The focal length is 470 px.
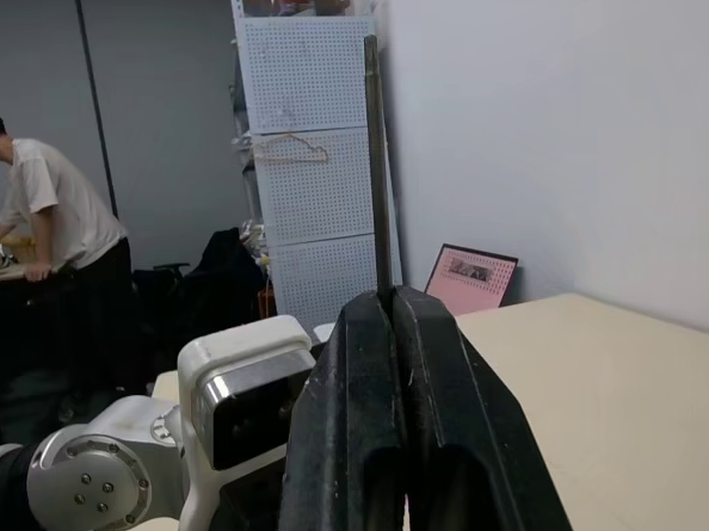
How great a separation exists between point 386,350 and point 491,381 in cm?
1.6

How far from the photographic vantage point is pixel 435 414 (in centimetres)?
6.2

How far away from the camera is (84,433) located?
21.6 cm

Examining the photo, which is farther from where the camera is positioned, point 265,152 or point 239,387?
point 265,152

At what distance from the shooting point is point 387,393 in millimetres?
64

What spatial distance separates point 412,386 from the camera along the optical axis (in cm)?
7.0

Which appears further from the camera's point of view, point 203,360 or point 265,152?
point 265,152

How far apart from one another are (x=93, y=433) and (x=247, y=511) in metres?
0.108

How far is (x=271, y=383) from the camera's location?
0.148 m

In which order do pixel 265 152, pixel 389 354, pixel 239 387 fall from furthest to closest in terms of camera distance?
pixel 265 152 > pixel 239 387 > pixel 389 354

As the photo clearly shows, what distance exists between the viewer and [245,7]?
52.25 inches

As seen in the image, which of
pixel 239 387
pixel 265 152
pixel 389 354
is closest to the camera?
pixel 389 354

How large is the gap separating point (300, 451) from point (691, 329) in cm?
80.9

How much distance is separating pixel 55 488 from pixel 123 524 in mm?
36

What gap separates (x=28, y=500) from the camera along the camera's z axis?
0.208 metres

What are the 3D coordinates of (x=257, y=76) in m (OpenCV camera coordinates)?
(-0.260, -0.503, 1.236)

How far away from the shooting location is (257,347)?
6.26 inches

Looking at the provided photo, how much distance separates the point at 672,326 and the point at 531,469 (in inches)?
31.60

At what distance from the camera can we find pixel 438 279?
1.386 m

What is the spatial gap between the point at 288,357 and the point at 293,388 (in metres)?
0.011

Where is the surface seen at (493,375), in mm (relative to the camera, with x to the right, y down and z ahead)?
(20, 16, 69)

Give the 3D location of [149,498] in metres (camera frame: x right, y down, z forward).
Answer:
(-0.097, 0.111, 0.219)

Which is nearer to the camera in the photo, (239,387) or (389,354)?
(389,354)
